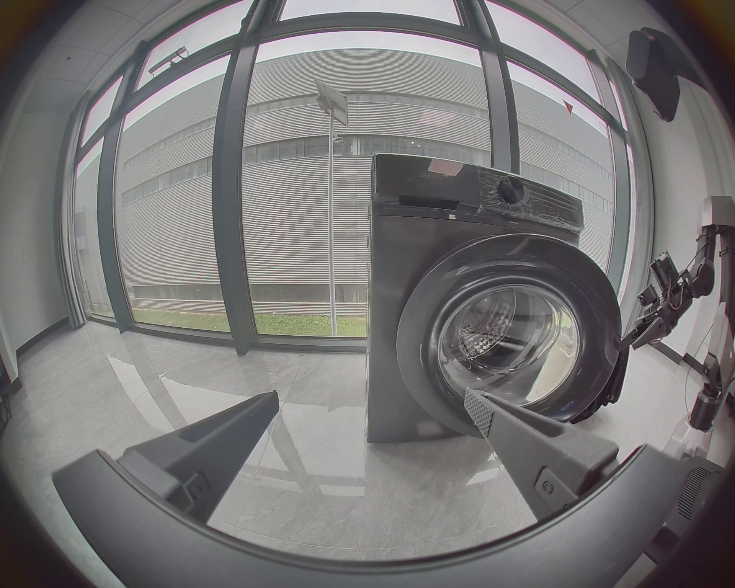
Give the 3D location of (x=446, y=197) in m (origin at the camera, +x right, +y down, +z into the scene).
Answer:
(0.150, -0.183, 0.339)

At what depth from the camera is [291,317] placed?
3.745 feet

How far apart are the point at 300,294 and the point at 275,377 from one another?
46.9 centimetres

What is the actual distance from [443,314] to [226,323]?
133.8 centimetres

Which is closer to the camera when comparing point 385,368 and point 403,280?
point 403,280

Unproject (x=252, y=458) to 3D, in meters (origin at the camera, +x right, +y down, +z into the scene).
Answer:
(-0.384, 0.552, 0.486)

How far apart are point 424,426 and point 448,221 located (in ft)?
1.953

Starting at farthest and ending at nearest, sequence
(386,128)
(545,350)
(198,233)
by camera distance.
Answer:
(198,233) → (386,128) → (545,350)

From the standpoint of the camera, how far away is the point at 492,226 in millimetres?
362

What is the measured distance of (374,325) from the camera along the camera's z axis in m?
0.432

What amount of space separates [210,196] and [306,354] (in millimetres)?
1106

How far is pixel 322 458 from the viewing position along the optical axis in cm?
52.6

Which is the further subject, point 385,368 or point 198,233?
point 198,233

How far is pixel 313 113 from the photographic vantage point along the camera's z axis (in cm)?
79.2

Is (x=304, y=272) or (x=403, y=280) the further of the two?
(x=304, y=272)

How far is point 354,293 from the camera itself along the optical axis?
109.8cm

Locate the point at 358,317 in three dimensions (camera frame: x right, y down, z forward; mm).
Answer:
(-51, 140, 1143)

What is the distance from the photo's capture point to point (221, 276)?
2.960ft

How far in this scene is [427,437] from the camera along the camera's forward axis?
0.570 meters

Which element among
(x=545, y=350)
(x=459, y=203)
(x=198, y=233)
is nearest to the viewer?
(x=459, y=203)

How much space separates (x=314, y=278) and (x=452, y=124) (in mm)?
1138

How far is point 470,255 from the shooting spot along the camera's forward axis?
374 millimetres

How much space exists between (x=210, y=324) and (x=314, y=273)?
86.7cm
